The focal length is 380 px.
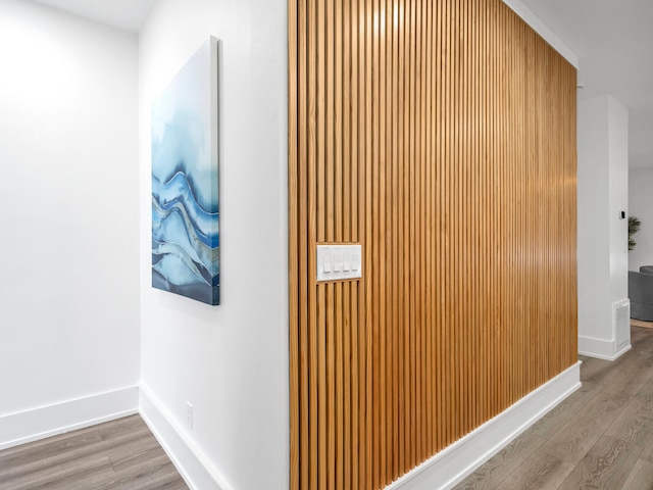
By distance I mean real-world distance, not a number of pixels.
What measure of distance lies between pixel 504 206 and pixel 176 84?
6.53 feet

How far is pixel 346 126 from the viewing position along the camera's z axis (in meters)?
1.43

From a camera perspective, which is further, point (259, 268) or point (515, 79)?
point (515, 79)

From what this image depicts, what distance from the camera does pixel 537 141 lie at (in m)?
2.64

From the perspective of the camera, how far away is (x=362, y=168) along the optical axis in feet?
4.90

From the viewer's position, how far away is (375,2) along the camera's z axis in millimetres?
1534

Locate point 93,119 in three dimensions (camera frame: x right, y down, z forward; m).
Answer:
(-1.58, -0.85, 2.56)

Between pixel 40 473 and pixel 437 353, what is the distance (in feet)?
7.14

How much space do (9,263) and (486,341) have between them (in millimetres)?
2847

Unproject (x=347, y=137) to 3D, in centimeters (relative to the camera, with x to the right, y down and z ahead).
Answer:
(8, -41, 144)

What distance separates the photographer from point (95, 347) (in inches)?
101

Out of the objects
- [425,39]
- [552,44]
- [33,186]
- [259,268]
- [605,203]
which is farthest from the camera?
[605,203]

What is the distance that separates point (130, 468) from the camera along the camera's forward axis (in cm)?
205

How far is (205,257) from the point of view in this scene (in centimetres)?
171

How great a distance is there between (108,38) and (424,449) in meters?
3.21

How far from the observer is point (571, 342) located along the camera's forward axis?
3.11 meters

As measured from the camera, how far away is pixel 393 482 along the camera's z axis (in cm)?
162

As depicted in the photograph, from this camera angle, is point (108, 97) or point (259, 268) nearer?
point (259, 268)

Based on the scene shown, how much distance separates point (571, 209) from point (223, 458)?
310 centimetres

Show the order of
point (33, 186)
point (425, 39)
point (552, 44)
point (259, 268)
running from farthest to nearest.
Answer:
point (552, 44) > point (33, 186) > point (425, 39) > point (259, 268)

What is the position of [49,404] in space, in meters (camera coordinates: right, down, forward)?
(-1.76, 1.01, 2.40)

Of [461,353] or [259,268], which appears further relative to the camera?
[461,353]

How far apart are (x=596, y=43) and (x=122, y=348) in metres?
4.23
